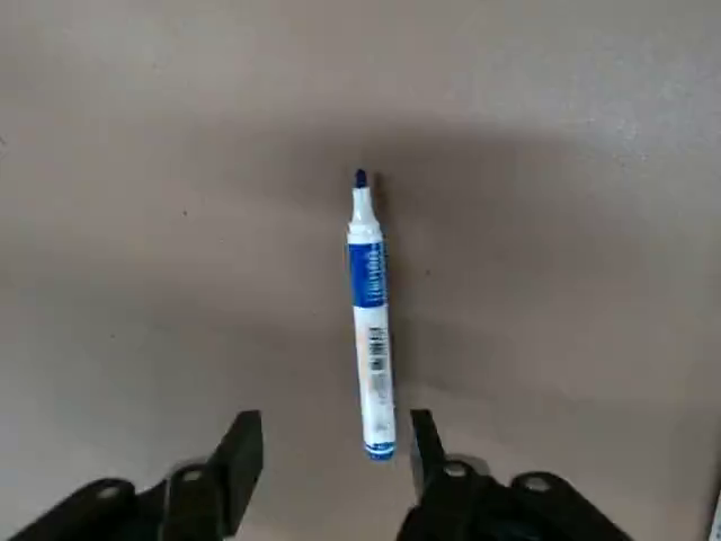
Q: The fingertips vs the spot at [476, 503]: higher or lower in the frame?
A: higher
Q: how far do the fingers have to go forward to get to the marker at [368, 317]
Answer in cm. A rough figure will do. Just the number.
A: 4
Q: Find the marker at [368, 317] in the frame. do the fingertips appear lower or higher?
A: lower
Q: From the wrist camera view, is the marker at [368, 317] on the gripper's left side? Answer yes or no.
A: no
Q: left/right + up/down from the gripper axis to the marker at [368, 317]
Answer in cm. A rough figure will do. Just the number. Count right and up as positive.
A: 1, 3
